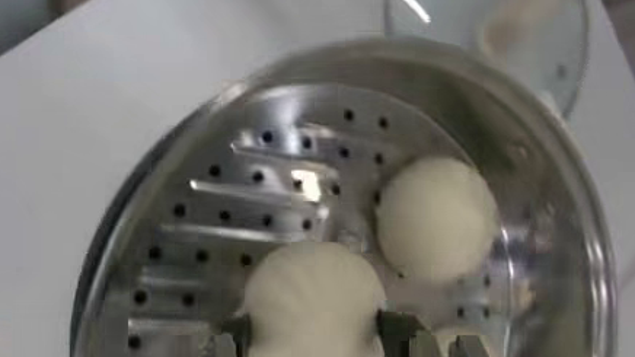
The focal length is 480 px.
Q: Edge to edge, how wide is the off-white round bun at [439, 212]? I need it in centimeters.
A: approximately 7.0 centimeters
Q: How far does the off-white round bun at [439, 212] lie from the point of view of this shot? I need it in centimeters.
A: approximately 27.3 centimeters
